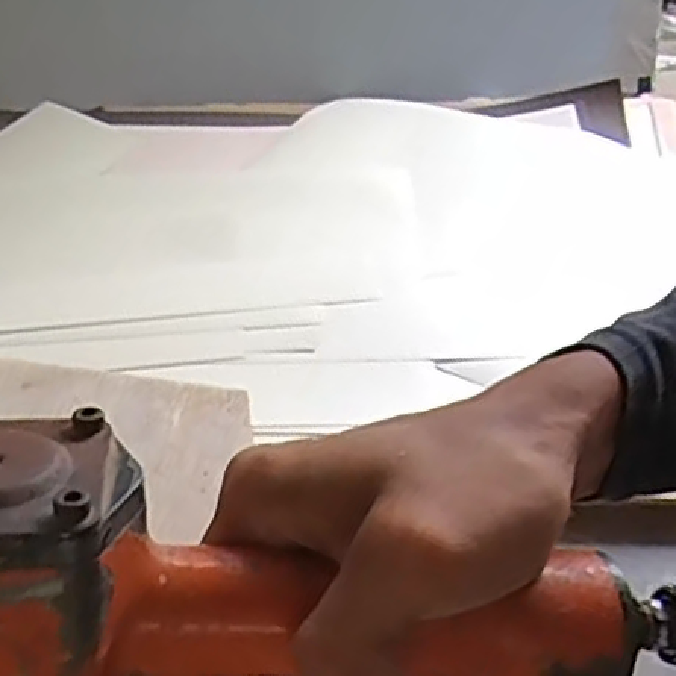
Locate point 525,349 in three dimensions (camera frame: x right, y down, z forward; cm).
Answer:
(38.4, 2.7, 197.0)

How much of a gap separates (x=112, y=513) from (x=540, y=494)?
108 millimetres

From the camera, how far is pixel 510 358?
6.418 feet

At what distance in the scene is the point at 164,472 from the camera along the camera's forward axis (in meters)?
0.418

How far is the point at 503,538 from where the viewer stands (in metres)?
0.229

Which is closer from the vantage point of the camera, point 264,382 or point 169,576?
point 169,576

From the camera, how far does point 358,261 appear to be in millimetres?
2098

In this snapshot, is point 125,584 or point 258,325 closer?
point 125,584

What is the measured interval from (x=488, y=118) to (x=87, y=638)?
2.317m

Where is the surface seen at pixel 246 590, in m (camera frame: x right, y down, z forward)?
(-0.024, 0.067, 0.239)

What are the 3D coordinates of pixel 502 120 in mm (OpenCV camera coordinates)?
(402, -537, 2396)

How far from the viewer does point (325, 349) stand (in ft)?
6.402

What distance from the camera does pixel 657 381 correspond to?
0.960 feet

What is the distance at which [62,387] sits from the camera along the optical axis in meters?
0.462

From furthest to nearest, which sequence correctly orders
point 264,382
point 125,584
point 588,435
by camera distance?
point 264,382
point 588,435
point 125,584

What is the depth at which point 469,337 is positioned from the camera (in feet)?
6.508

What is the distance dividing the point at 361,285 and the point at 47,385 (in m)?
1.618

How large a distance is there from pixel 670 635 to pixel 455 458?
86mm

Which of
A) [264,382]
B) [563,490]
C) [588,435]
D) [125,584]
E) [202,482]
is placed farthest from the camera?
[264,382]

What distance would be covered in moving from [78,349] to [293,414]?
49.8 centimetres

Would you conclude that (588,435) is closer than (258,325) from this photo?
Yes

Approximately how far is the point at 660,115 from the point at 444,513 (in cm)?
243.4

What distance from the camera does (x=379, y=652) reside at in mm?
225
